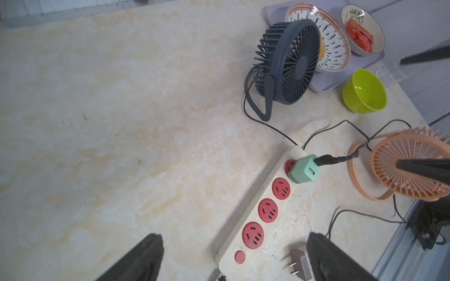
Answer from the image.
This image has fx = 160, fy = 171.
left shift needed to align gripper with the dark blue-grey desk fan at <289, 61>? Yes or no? No
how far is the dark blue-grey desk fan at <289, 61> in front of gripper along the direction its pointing 23.0 centimeters from the fingertips.
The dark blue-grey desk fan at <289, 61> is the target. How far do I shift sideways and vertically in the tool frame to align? It's 10.0 centimeters right and 8.9 centimeters up.
